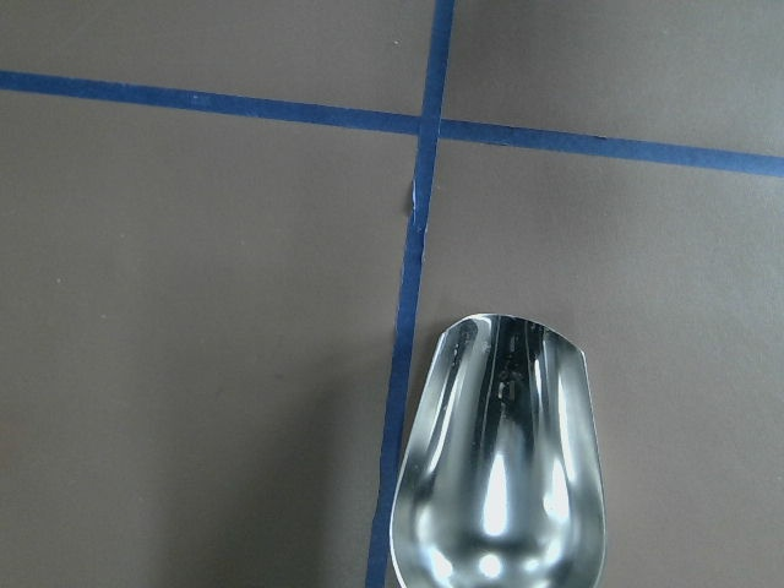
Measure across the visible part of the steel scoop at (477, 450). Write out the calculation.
Physical size ≈ 9.5 cm
Edge pixels: (406, 450), (598, 450)
Apparent size = 598 - 406 = 192 px
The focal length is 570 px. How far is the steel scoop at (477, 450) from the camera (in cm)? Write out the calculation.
Depth = focal length × physical size / apparent size = 570 × 9.5 / 192 = 28.2 cm
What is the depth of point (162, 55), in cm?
29.6
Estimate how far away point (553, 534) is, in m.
0.269
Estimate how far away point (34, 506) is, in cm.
29.8
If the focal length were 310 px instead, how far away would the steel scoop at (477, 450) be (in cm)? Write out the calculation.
Depth = focal length × physical size / apparent size = 310 × 9.5 / 192 = 15.3 cm
